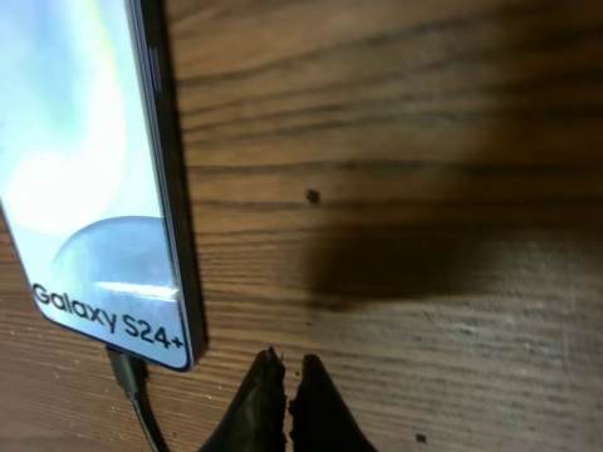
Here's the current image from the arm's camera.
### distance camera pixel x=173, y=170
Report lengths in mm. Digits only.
105

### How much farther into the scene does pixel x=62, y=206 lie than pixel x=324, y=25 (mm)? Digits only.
42

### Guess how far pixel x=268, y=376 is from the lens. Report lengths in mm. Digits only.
78

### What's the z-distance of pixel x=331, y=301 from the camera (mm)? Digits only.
110

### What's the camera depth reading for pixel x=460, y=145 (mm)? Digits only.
81

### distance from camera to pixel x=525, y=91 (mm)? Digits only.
73

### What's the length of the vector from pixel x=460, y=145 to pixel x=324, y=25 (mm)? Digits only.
36

